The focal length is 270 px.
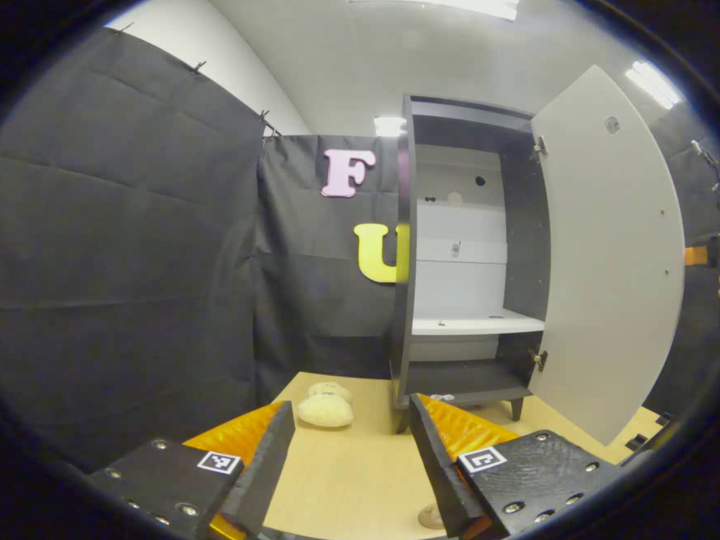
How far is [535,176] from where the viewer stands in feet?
1.90

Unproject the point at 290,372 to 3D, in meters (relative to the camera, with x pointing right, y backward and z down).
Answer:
(-0.345, -1.202, 0.593)

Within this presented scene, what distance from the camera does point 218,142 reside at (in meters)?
0.98

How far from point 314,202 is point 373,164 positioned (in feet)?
1.49

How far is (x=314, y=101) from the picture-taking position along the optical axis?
2.80 meters

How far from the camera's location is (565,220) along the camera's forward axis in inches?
18.26

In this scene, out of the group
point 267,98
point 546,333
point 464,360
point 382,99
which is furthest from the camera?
point 382,99

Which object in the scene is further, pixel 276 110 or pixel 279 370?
pixel 276 110

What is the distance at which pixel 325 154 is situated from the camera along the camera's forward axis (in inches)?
56.51

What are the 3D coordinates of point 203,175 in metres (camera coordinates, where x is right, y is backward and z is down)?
(-0.670, -0.915, -0.461)

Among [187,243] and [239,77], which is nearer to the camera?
[187,243]

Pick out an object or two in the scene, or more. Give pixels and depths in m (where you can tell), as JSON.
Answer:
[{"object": "desk", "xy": [351, 474]}, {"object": "plush toy", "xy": [325, 408], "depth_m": 0.584}, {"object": "cabinet", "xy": [466, 268], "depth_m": 0.843}, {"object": "pale shelf", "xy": [477, 323], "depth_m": 0.584}]

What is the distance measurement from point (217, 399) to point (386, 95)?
368.9 centimetres

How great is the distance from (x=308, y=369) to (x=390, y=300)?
563 millimetres

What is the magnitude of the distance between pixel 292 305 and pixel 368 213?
67.4 cm

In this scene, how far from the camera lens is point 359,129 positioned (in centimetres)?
343.9

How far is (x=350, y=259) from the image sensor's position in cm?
125.4

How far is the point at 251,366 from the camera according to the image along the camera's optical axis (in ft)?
3.77
